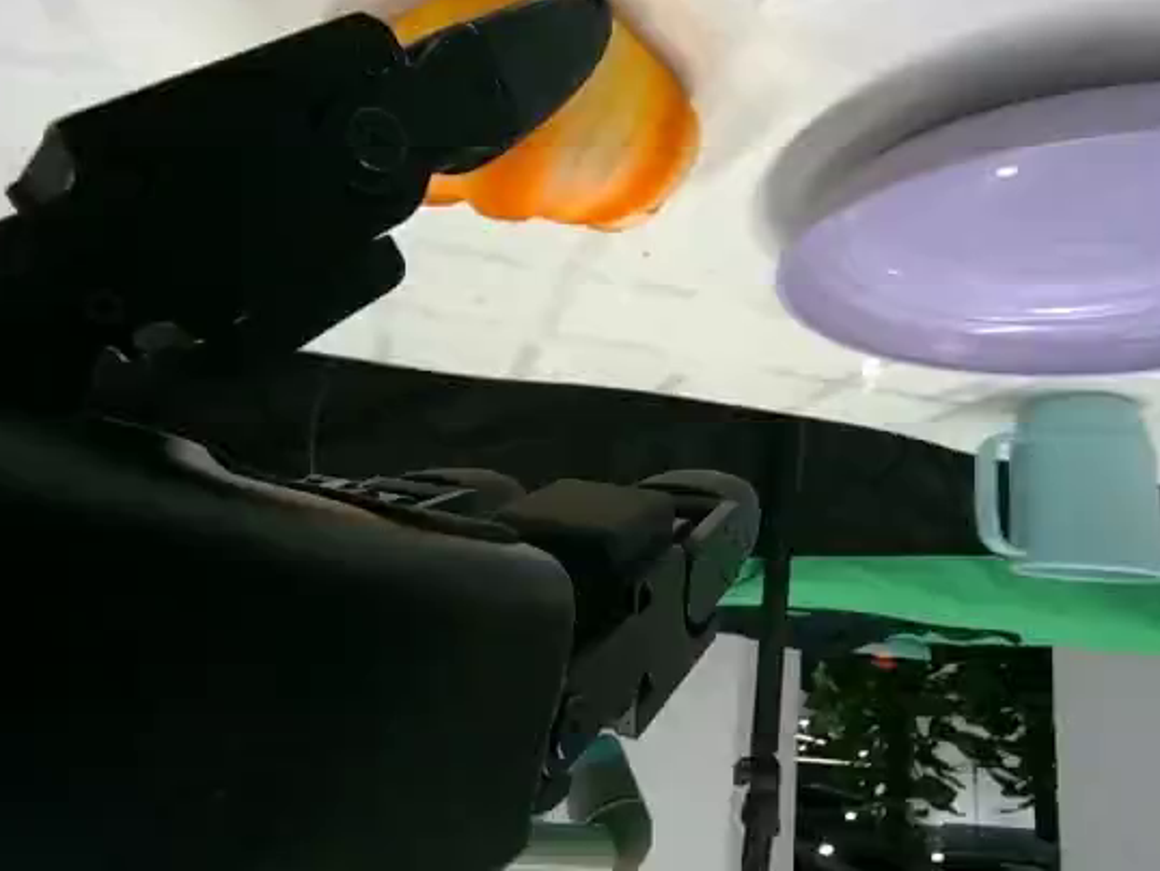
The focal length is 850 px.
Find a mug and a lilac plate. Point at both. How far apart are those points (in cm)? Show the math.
Mug: at (1087, 516), depth ≈ 44.5 cm
Lilac plate: at (1087, 233), depth ≈ 29.5 cm
Gap across the image ≈ 15.6 cm
Depth gap = 44.5 - 29.5 = 15.0 cm
Straight-line distance = √(gap across the image² + depth gap²) = √(15.6² + 15.0²) = 21.6 cm
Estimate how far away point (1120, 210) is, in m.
0.278
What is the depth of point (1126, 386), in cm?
45.0
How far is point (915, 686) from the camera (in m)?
3.987
